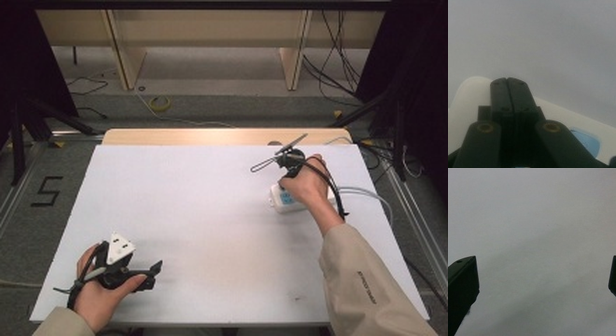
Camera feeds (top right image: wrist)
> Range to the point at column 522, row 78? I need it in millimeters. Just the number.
148
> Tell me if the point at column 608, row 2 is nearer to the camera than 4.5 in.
Nope
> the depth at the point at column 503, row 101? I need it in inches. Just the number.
3.4
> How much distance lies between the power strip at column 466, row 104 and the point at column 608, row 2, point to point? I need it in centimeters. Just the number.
13.7
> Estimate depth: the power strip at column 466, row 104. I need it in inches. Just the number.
4.2
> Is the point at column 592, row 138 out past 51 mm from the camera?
Yep
